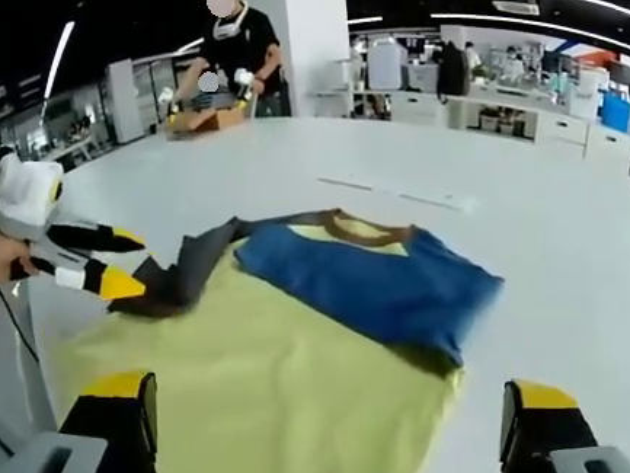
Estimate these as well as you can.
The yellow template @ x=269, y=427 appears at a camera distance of 0.19 metres.
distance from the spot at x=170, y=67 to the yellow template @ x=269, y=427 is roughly 6.93 metres
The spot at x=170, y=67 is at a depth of 5.24 metres.
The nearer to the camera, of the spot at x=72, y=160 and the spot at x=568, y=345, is the spot at x=568, y=345.
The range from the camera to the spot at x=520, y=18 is 3.68 metres.
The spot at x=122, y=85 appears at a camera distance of 4.66 metres.
